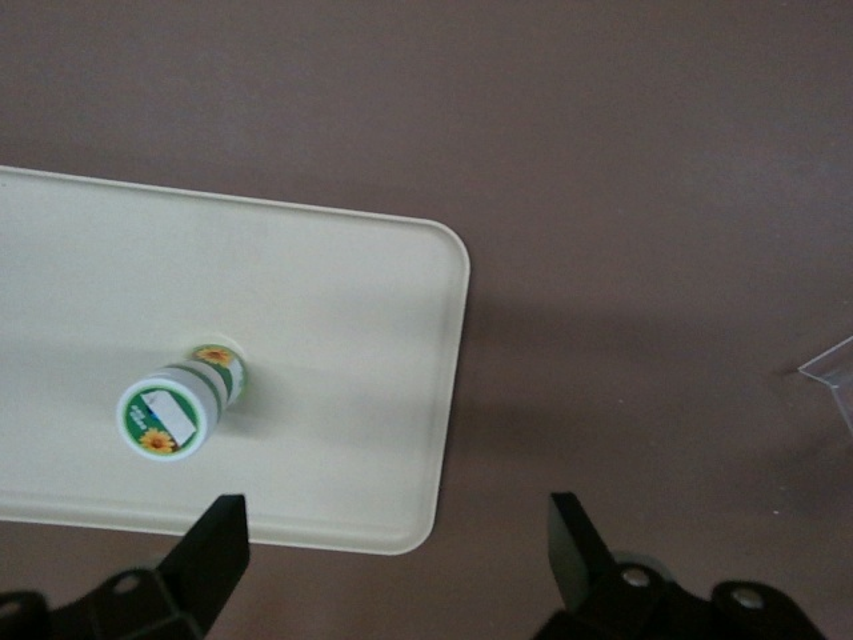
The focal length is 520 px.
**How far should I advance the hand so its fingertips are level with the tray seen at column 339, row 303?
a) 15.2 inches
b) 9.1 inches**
b

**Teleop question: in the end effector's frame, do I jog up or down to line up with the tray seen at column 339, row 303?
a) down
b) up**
b

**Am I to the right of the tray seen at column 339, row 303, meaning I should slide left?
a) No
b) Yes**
b

